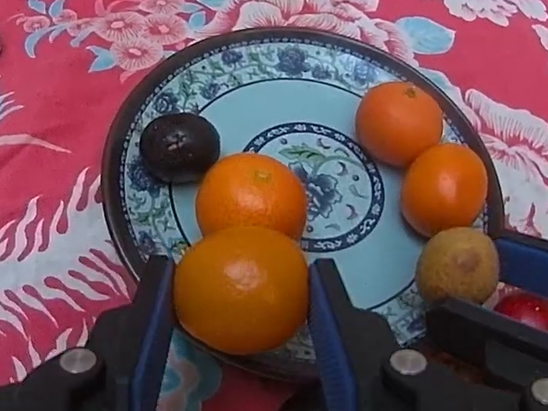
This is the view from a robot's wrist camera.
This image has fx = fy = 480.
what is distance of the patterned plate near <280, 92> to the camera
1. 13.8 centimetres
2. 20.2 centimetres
2. 20.2 centimetres
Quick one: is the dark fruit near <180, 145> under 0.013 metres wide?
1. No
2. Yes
1. No
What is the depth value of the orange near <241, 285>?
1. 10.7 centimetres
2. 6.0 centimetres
1. 10.7 centimetres
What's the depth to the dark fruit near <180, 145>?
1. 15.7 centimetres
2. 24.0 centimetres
1. 15.7 centimetres
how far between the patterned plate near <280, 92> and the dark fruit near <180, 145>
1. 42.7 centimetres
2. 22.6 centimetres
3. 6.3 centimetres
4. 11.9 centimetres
3. 6.3 centimetres
